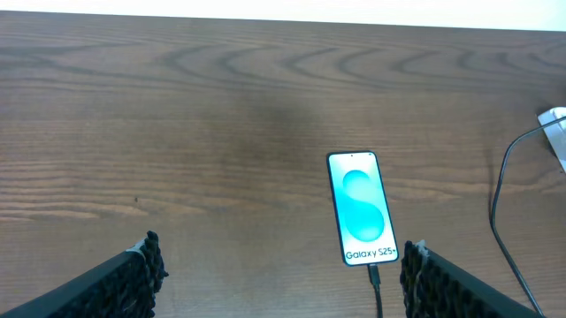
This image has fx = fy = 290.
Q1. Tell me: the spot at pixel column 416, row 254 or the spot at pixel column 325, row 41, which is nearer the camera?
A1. The spot at pixel column 416, row 254.

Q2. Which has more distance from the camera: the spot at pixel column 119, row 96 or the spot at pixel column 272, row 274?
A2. The spot at pixel column 119, row 96.

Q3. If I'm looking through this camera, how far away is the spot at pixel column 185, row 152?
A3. ~40.7 cm.

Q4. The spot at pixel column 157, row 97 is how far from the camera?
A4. ~43.6 cm.

